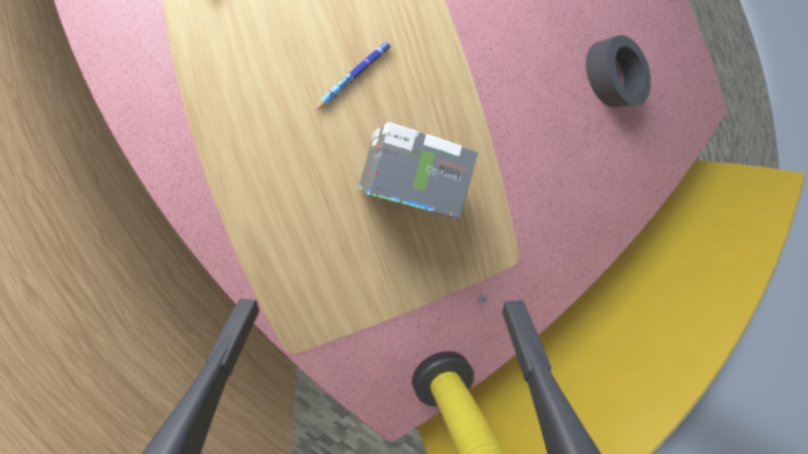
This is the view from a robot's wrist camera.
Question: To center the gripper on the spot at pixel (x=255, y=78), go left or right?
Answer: Left, judging by the image.

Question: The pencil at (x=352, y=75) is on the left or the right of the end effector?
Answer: Left, I think.

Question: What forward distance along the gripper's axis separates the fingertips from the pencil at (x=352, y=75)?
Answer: I'd say 27.6 cm.

